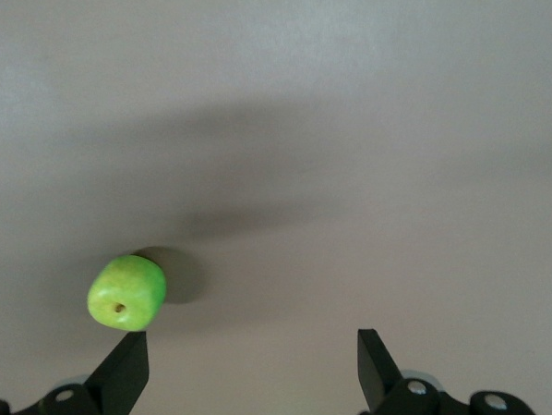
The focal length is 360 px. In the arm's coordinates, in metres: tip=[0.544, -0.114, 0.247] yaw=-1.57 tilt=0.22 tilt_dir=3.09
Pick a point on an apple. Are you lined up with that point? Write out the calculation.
Apple: pixel (127, 293)
Spot straight below the gripper: (266, 186)
Gap right in the picture ≈ -0.148 m
Gap up in the picture ≈ -0.099 m
Picture right, in the arm's axes = (cos(yaw), sin(yaw)) = (cos(-1.57), sin(-1.57)) = (0.001, -1.000)
Picture up, in the arm's axes = (-sin(yaw), cos(yaw)) = (1.000, 0.001)
Move = gap right * picture right + gap up * picture up = -0.148 * (0.001, -1.000) + (-0.099) * (1.000, 0.001) = (-0.099, 0.148) m
Goal = tip + move = (0.544, -0.114) + (-0.099, 0.148) = (0.445, 0.034) m
Distance to move = sqrt((-0.099)^2 + 0.148^2) = 0.178 m
Lined up (within 0.02 m)? 0.178 >= 0.02, so no
